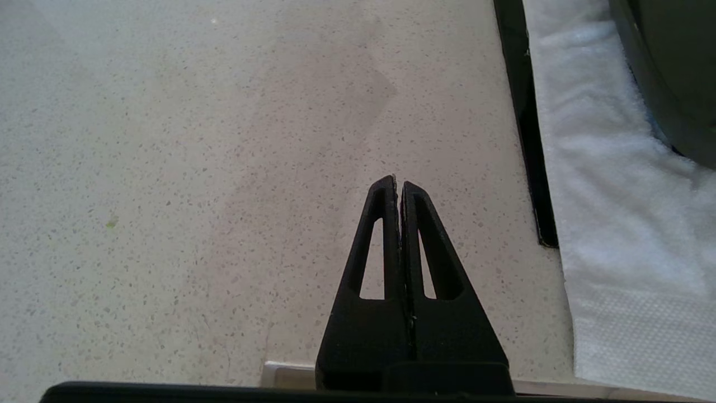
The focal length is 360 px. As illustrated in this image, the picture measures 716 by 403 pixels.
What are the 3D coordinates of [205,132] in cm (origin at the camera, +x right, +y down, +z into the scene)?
(-15.0, -7.2, 35.4)

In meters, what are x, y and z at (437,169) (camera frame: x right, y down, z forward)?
(0.069, -0.032, 0.321)

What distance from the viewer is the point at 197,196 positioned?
0.326 meters

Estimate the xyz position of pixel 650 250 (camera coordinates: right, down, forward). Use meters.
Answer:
(0.226, 0.034, 0.279)

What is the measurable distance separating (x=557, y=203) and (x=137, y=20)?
50.1 centimetres

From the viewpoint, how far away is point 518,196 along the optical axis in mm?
305

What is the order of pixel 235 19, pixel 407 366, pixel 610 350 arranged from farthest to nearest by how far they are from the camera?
1. pixel 235 19
2. pixel 610 350
3. pixel 407 366

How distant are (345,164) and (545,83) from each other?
206 mm

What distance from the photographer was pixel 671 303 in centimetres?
27.2

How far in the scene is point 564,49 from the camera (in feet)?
1.172

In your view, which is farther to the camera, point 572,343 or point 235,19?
point 235,19

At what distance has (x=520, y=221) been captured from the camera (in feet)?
0.973

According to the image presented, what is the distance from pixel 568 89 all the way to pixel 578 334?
219mm

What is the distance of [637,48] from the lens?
0.310m

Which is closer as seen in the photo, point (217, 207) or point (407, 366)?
point (407, 366)

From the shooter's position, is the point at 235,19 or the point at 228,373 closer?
the point at 228,373

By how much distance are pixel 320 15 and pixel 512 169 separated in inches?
10.93

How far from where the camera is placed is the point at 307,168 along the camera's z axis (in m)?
0.330

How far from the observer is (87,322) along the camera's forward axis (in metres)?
0.289

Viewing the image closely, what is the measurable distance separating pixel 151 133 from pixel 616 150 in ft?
1.403

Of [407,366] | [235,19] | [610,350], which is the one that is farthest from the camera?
[235,19]

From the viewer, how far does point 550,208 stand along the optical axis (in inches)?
11.74

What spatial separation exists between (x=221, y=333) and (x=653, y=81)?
404mm
